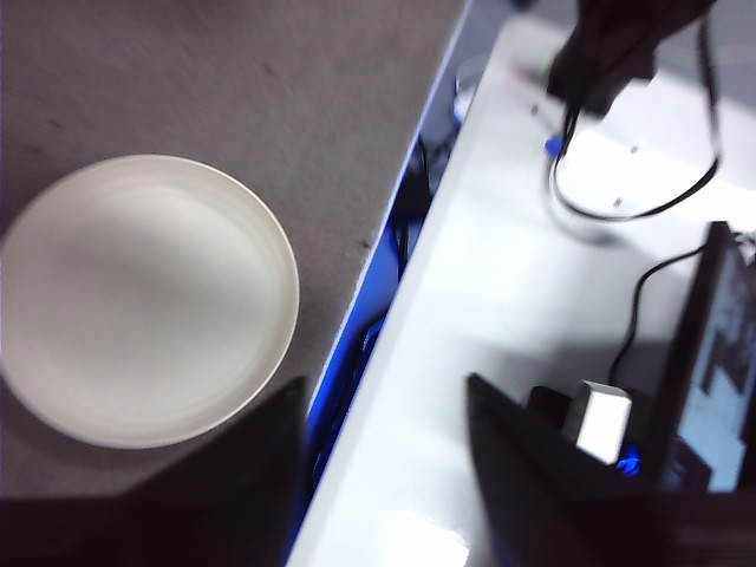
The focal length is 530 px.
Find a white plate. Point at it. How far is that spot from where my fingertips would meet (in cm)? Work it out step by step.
Where the fingertips would meet: pixel (386, 392), depth ≈ 13.3 cm
White plate: pixel (150, 284), depth ≈ 38.0 cm
Ahead = object depth − fingertip depth = 38.0 − 13.3 = 24.7 cm
Right of the fingertips ≈ -16.7 cm
Down from the fingertips ≈ -2.7 cm
Total distance = √(ahead² + right² + down²) = √(24.7² + (-16.7)² + (-2.7)²) = 29.9 cm
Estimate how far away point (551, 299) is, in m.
0.424
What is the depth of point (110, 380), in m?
0.362
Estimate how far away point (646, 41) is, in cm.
34.5
